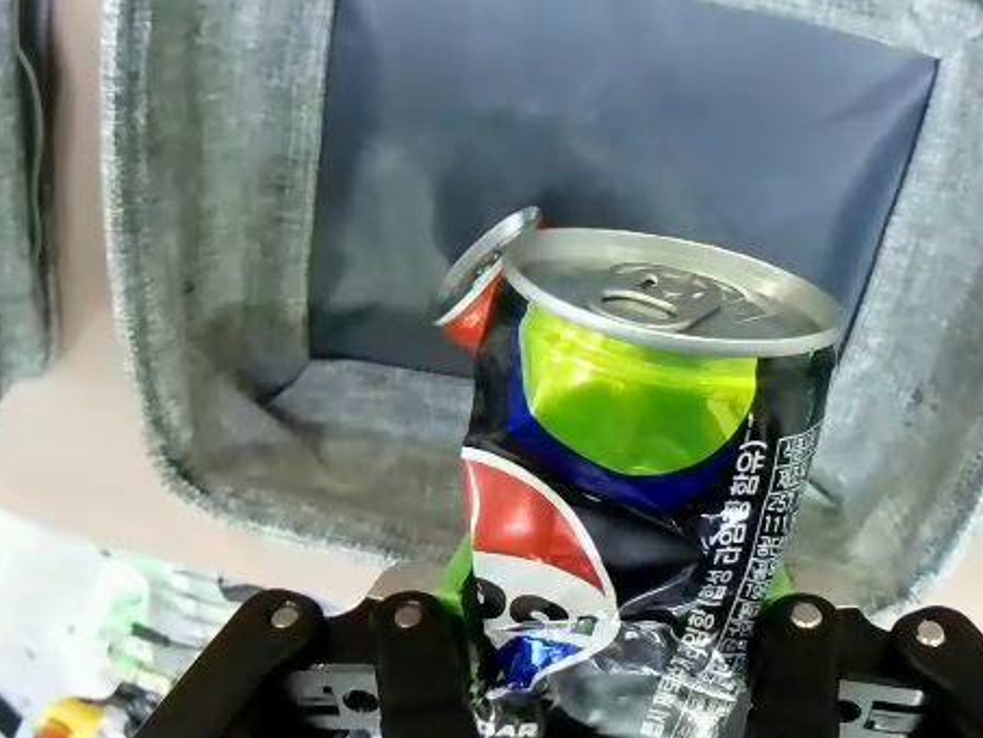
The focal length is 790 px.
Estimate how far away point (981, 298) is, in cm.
26.2
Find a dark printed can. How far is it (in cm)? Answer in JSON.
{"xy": [654, 370], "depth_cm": 11.4}
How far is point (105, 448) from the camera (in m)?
0.325
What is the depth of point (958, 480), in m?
0.269
